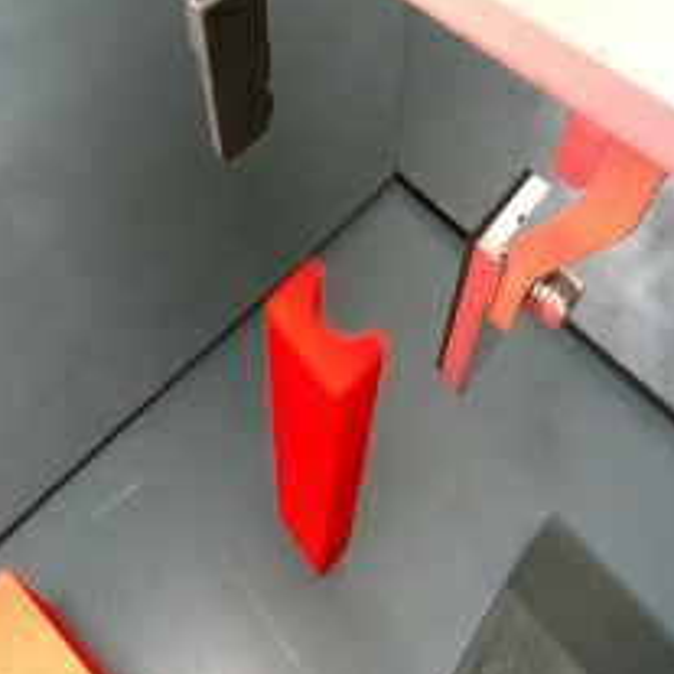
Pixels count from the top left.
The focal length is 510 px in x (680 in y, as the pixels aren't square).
point (310, 398) to point (21, 376) dist (millimetres): 191
closest to lens, point (330, 174) or point (135, 597): point (135, 597)
camera-to-point (66, 454) distance (millimetres): 289
